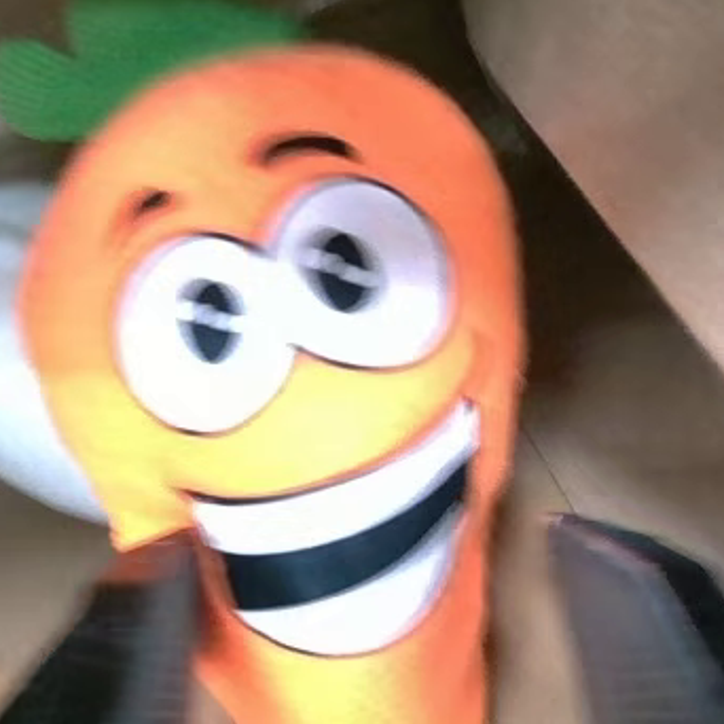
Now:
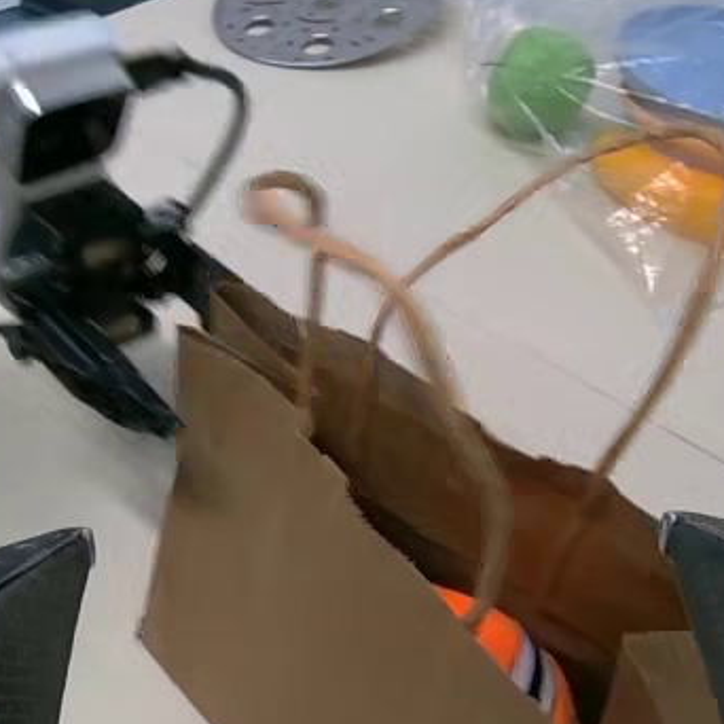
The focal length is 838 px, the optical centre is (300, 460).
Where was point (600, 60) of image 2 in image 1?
out of view
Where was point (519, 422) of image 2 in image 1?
out of view
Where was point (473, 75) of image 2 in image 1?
out of view
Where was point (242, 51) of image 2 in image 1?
out of view
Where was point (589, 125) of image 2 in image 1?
out of view
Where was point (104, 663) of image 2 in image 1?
out of view
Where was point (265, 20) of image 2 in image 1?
out of view
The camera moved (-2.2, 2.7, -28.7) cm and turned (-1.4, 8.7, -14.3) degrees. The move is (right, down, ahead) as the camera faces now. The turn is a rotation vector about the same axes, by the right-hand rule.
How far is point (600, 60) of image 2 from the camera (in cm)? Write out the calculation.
Match in image 1: out of view, so can't triangulate
Depth by eye ≈ 58.1 cm
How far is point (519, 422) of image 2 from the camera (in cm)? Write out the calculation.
Match in image 1: out of view, so can't triangulate
Depth by eye ≈ 42.8 cm
